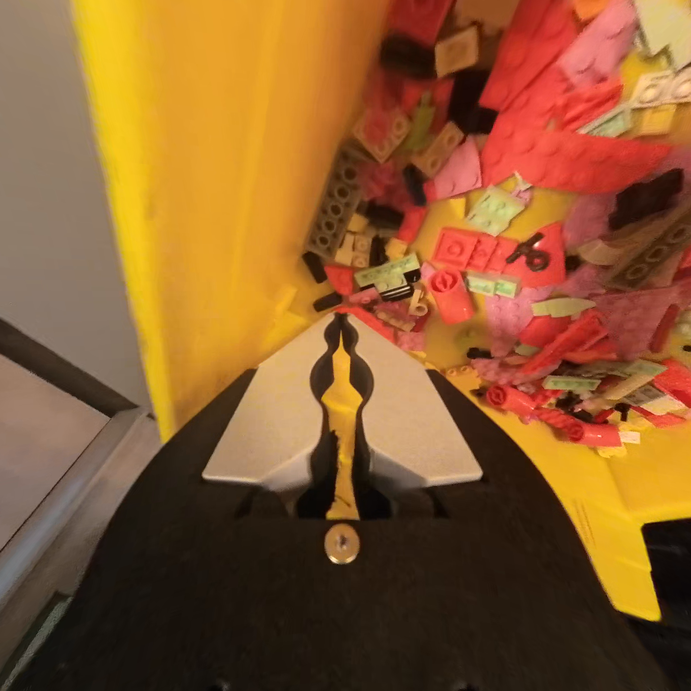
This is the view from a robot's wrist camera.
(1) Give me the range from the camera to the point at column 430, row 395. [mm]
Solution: about 86 mm
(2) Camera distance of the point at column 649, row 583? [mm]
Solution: about 171 mm
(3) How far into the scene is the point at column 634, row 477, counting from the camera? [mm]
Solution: about 199 mm
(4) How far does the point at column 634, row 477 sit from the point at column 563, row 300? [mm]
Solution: about 161 mm
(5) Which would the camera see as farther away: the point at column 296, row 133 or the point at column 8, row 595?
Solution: the point at column 8, row 595
